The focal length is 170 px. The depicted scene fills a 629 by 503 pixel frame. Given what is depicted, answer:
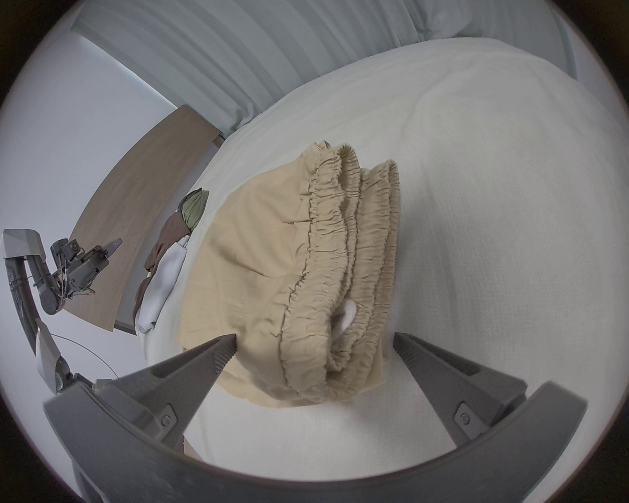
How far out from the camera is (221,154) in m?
0.826

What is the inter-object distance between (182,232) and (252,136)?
45.6 cm

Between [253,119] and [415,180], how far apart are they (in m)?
1.291

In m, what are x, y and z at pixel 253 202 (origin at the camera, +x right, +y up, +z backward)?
(-0.067, 0.054, -0.176)

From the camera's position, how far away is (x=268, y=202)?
0.532 ft

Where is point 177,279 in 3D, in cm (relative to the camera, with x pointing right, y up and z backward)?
(-33.7, -6.7, -34.8)

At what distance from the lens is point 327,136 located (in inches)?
8.93

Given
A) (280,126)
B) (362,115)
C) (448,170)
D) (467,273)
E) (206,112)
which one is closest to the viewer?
(467,273)

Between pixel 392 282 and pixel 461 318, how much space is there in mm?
44

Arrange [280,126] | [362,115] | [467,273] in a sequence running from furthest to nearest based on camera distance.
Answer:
[280,126] > [362,115] > [467,273]

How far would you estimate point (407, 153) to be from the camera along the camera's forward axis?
131mm

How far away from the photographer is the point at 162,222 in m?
0.759

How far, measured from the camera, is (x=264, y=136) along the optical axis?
457 millimetres

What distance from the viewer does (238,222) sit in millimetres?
178

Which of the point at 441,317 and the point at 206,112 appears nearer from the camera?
the point at 441,317

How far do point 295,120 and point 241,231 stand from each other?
379 millimetres

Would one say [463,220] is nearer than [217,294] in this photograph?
Yes

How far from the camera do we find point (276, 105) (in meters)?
0.798

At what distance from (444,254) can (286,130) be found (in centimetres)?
43.3

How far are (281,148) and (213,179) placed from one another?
1.369ft

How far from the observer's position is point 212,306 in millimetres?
131

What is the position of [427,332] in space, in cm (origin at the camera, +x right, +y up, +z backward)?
(6.2, -4.3, -7.7)

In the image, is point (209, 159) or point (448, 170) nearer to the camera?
point (448, 170)
